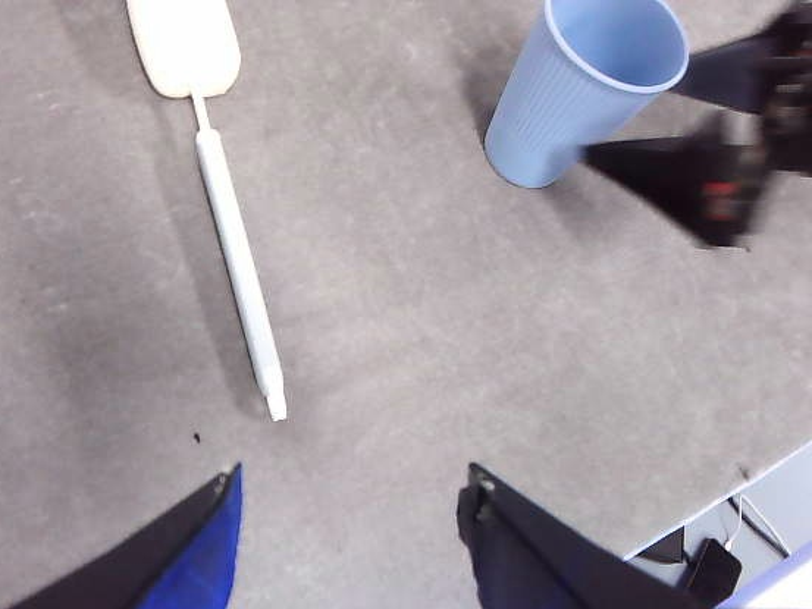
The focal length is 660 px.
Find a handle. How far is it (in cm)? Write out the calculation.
Position in the image: (245, 285)
Endpoints: (204, 128), (280, 416)
Apparent size = sqrt((280 - 204)^2 + (416 - 128)^2) = 298 px
True size ≈ 16.6 cm
Distance = focal length * true size / apparent size = 660 * 16.6 / 298 = 36.8 cm
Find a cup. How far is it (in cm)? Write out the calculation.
Position in the image: (542, 131)
Endpoints: (533, 27), (615, 129)
Apparent size = sqrt((615 - 533)^2 + (129 - 27)^2) = 131 px
True size ≈ 7.3 cm
Distance = focal length * true size / apparent size = 660 * 7.3 / 131 = 36.8 cm
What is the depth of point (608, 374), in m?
0.404
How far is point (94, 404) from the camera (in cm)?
32.9
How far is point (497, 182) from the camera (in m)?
0.438
